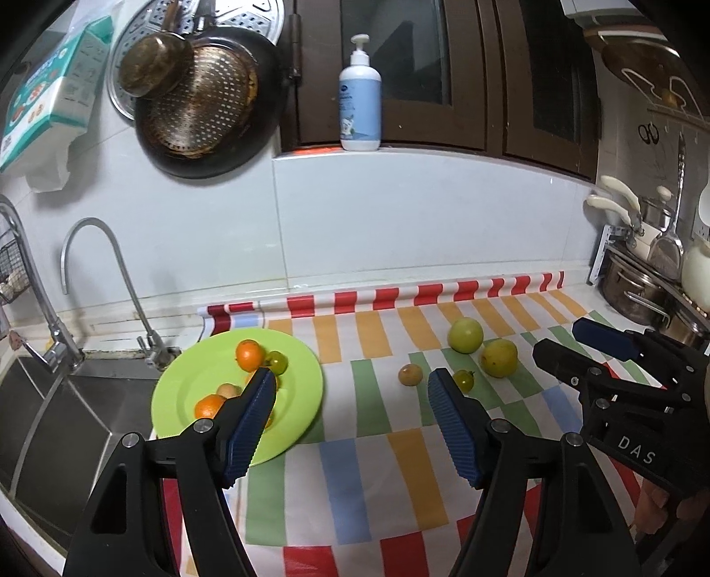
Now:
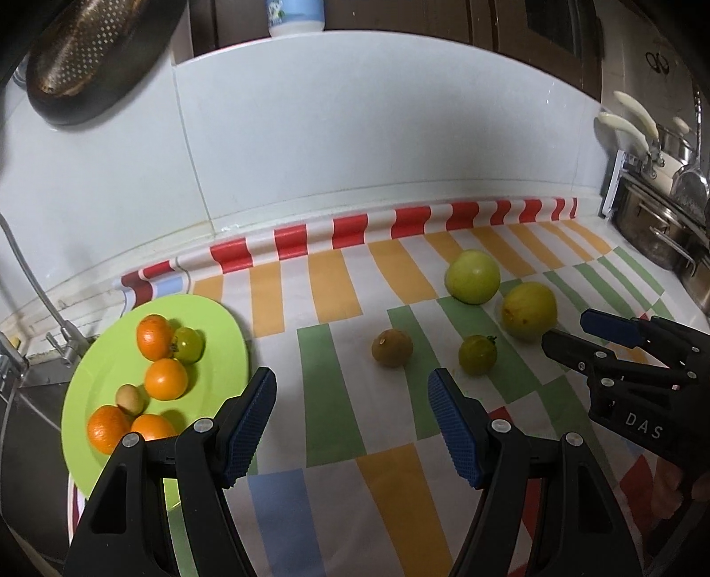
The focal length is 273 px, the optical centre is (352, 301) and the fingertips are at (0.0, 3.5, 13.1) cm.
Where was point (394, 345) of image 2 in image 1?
[413, 373]
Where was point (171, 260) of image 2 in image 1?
[254, 302]
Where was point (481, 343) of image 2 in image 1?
[464, 375]
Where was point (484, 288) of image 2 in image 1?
[472, 343]
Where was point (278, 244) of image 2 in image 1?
[336, 303]
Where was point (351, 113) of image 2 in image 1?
[396, 215]
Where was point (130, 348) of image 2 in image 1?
[225, 359]
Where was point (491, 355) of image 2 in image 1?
[470, 383]
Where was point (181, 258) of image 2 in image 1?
[262, 302]
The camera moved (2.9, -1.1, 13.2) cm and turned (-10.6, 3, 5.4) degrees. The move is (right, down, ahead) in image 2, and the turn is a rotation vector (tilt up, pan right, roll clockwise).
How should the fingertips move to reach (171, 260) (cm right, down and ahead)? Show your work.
Match in image 1: (254, 302)
Lens distortion: too large to triangulate
Depth ≈ 25.7 cm
Right of the camera ≈ -20.5 cm
Down from the camera ≈ -4.7 cm
Offset = (right, down, depth) - fingertips = (-20.5, -4.7, 25.7) - (0.0, 3.5, 13.1) = (-20.5, -8.2, 12.6) cm
Between the fingers? no
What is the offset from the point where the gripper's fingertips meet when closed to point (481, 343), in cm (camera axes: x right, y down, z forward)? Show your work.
Match in image 1: (464, 375)
Lens distortion: too large to triangulate
Depth ≈ 17.3 cm
Right of the camera ≈ 8.9 cm
Down from the camera ≈ 2.9 cm
Offset = (right, down, depth) - fingertips = (8.9, 2.9, 17.3) - (0.0, 3.5, 13.1) = (8.9, -0.6, 4.2) cm
Between the fingers? no
